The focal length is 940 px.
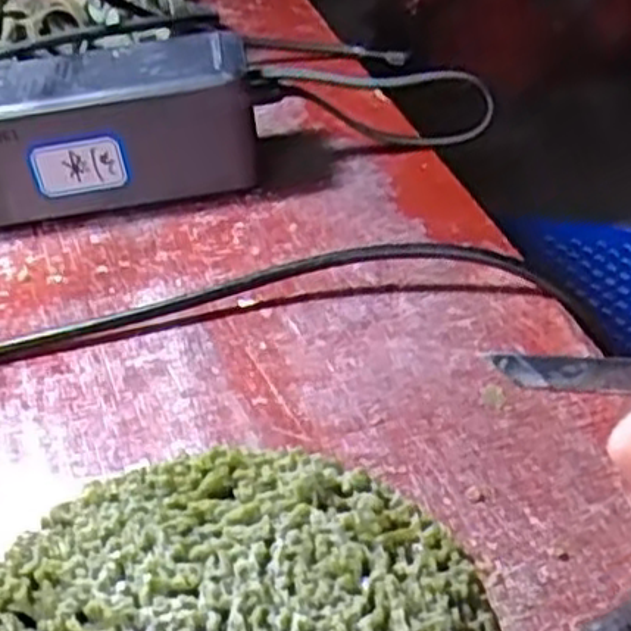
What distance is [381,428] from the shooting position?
0.859 feet

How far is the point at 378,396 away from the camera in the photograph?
27.3cm

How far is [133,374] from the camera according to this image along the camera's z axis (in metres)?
0.293

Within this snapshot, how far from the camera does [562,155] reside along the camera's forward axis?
1.719 meters

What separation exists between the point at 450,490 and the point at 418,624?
0.087 meters

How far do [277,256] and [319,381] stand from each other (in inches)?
3.04

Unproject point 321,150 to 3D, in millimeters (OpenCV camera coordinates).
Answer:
(2, -70, 405)

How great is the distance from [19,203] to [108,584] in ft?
0.779

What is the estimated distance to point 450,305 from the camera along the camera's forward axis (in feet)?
1.003

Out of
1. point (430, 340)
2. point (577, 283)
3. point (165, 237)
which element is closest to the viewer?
point (430, 340)

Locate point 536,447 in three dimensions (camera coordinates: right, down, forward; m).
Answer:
(0.059, 0.035, 0.249)

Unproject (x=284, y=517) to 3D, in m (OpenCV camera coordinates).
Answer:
(-0.006, 0.039, 0.177)

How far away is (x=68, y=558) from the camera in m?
0.174

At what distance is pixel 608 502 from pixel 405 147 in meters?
0.206

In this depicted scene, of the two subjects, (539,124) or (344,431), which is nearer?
(344,431)

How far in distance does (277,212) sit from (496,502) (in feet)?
0.555

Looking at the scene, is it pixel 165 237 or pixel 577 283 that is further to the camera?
pixel 577 283

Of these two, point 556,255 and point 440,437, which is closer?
point 440,437

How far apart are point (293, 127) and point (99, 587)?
0.305m

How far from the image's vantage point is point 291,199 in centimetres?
37.1

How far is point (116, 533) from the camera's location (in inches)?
6.98

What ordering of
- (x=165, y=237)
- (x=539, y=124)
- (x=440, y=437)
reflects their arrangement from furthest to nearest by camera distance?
(x=539, y=124) → (x=165, y=237) → (x=440, y=437)

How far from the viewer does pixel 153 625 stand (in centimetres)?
15.9
